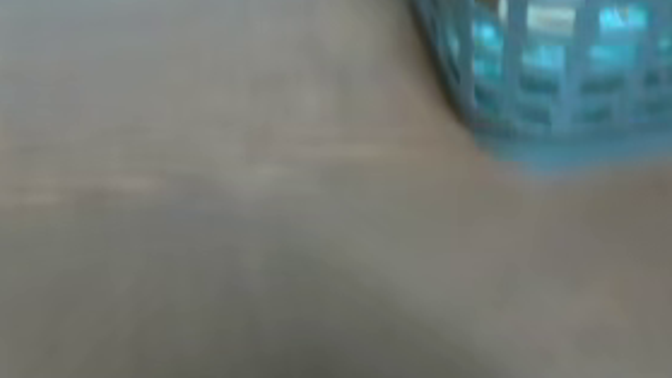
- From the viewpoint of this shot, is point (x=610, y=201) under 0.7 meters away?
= Yes.
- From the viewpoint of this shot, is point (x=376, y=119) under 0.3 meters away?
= No.
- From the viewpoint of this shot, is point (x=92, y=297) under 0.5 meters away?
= Yes.
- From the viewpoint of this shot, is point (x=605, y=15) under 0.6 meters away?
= Yes.
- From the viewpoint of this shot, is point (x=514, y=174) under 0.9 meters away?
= Yes.
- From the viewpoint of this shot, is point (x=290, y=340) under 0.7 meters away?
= Yes.
